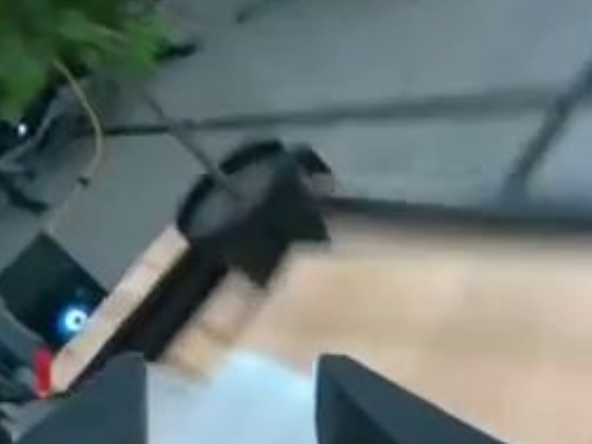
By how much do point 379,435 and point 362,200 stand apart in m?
0.603

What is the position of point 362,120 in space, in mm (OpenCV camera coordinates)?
(228, -364, 2859)

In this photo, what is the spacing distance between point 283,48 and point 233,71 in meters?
0.335

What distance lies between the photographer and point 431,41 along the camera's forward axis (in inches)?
117.09

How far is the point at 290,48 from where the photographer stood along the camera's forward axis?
3.807m

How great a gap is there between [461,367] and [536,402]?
0.114 feet

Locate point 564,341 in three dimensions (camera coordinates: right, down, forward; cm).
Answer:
(9.1, 4.2, 27.9)

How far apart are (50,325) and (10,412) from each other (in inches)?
57.62

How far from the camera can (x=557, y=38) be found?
2.479 meters

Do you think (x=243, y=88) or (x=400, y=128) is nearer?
(x=400, y=128)

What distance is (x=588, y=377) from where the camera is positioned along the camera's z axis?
26.4 cm

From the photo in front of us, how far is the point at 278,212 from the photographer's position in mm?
640

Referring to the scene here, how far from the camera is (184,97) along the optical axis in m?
4.263

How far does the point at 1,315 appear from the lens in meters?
1.999

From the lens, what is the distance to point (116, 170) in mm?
4078

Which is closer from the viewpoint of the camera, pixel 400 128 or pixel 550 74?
pixel 550 74

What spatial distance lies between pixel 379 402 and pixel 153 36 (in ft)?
1.561

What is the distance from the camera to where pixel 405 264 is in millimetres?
360

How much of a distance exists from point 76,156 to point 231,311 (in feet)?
14.045

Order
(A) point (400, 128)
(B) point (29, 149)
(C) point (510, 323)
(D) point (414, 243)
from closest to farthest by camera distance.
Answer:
(C) point (510, 323)
(D) point (414, 243)
(A) point (400, 128)
(B) point (29, 149)

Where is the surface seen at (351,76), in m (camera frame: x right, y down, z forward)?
(0.206, -0.583, 3.170)

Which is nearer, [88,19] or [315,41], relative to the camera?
[88,19]

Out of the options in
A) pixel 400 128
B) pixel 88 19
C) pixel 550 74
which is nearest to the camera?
pixel 88 19
